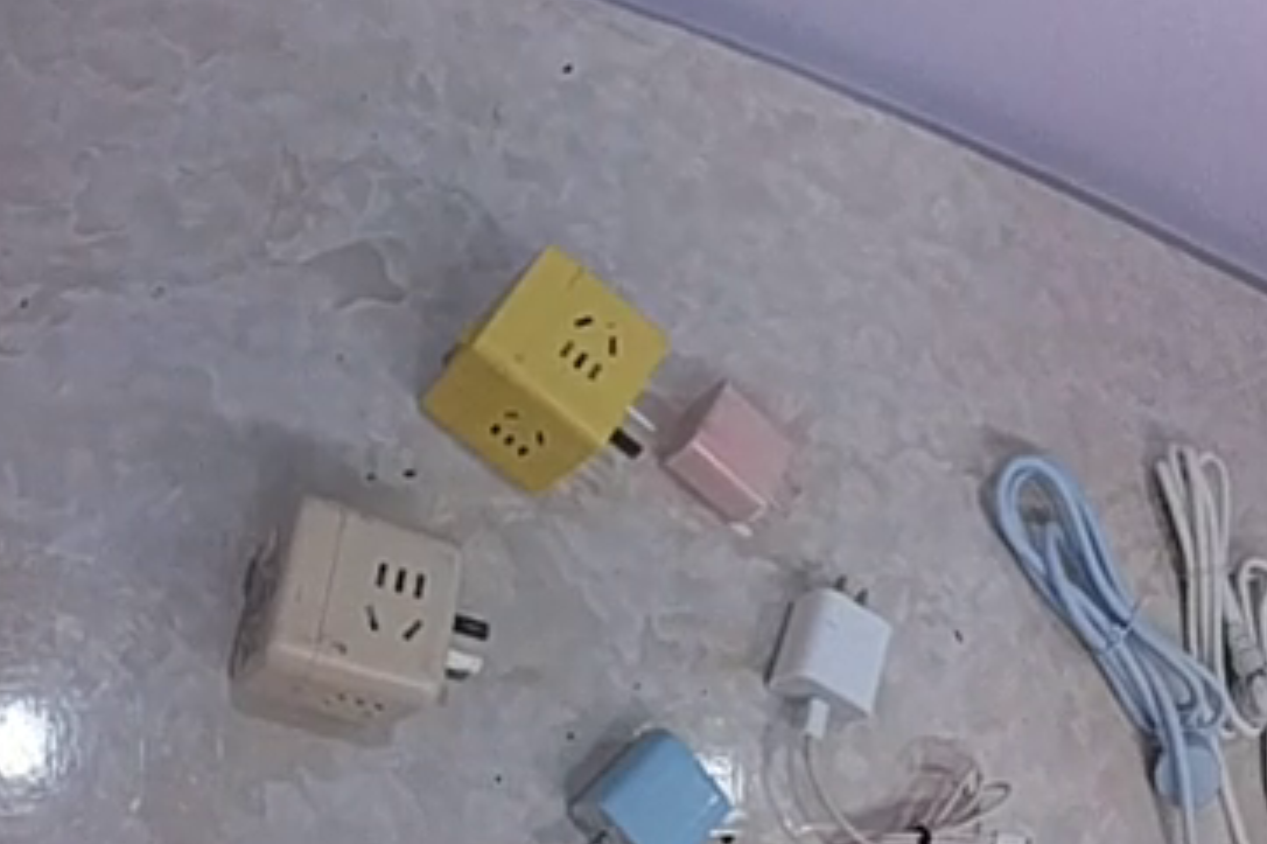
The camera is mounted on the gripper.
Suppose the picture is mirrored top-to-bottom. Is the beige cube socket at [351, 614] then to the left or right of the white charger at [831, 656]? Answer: Left.
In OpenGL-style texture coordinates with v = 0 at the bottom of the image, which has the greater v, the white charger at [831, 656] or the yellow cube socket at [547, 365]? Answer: The yellow cube socket.
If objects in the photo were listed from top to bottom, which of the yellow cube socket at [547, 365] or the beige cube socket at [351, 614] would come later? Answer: The beige cube socket.
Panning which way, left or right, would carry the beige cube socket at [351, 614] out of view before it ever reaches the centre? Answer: Right.
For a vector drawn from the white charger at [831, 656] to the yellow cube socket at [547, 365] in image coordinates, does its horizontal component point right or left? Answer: Left.
